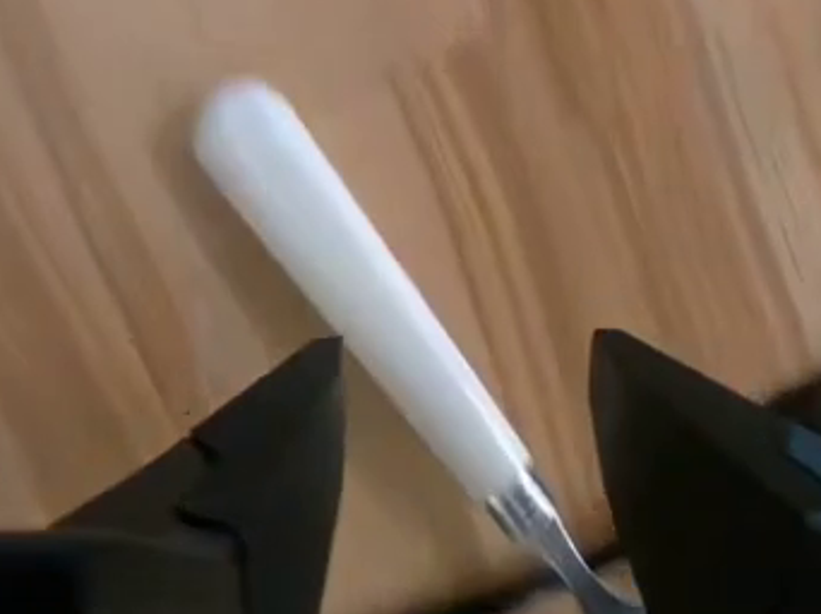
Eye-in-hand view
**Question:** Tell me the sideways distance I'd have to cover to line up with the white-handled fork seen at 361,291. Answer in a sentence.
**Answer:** For the fingers to line up with the white-handled fork seen at 361,291, the hand should shift 0.7 in to the left.

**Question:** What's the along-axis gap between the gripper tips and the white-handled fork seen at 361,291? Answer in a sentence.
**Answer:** Depth-wise, along the approach, the white-handled fork seen at 361,291 lies in front of the fingers by 1.1 in.

